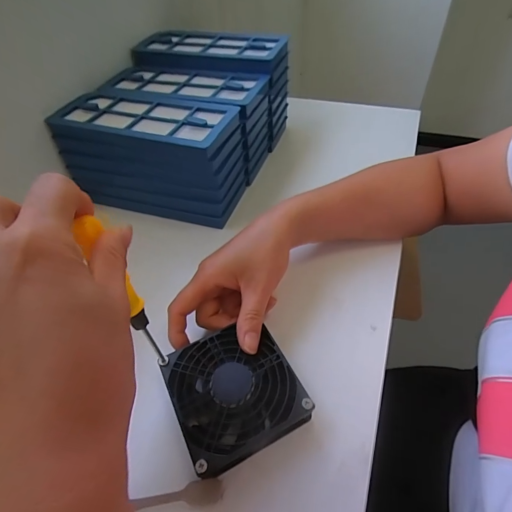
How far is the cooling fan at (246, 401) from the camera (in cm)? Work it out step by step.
Edge pixels: (180, 428), (288, 361)
Physical size ≈ 10.0 cm
Apparent size = √((288 - 180)² + (428 - 361)²) = 127 px
Focal length ≈ 340 px
Distance = focal length · physical size / apparent size = 340 · 10.0 / 127 = 26.8 cm
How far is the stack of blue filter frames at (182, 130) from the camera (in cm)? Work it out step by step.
Edge pixels: (46, 119), (287, 119)
Physical size ≈ 33.0 cm
Apparent size = 287 - 46 = 241 px
Distance = focal length · physical size / apparent size = 340 · 33.0 / 241 = 46.6 cm
